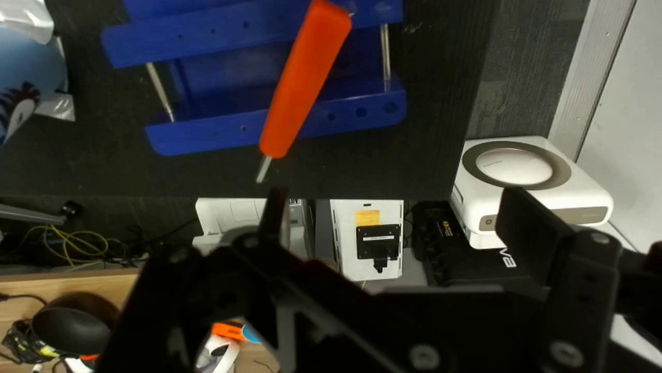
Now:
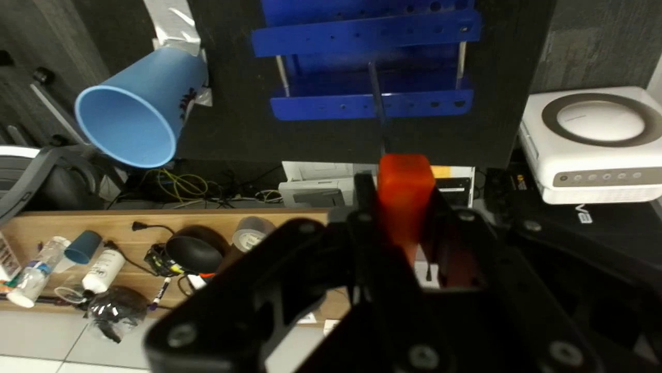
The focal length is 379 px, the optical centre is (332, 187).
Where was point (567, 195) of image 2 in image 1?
[492, 239]
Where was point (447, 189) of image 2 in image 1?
[376, 237]
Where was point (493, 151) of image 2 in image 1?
[431, 177]
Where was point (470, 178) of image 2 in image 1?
[400, 225]
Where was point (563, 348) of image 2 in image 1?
on the gripper
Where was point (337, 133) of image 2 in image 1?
[247, 158]
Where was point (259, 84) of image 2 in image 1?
[141, 91]
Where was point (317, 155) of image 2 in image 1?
[222, 186]
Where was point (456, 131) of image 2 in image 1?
[389, 154]
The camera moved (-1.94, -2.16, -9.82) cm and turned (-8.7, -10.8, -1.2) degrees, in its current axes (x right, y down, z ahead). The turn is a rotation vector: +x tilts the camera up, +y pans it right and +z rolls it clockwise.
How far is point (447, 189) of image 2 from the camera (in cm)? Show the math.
Match in image 1: (376, 237)
Lens distortion: small
With the camera's turn undone = (376, 237) rotated by (8.7, 10.8, 1.2) degrees = (450, 182)
Disparity in y = 182 - 189 = -7 px, too small to triangulate
Depth by eye ≈ 121.7 cm
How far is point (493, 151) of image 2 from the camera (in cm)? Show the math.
Match in image 1: (431, 177)
Lens distortion: small
With the camera's turn undone = (431, 177) rotated by (8.7, 10.8, 1.2) degrees = (516, 119)
Disparity in y = 119 - 151 = -32 px
Pixels from centre = 119 - 187 = -68 px
Depth = (focal length * move down - pixels from centre * move ahead) / disparity = (379 * (-2.16) - (-68) * (-9.82)) / (-32) = (-818.64 - 667.76) / (-32) = -1486.4 / (-32) = 46.5 cm
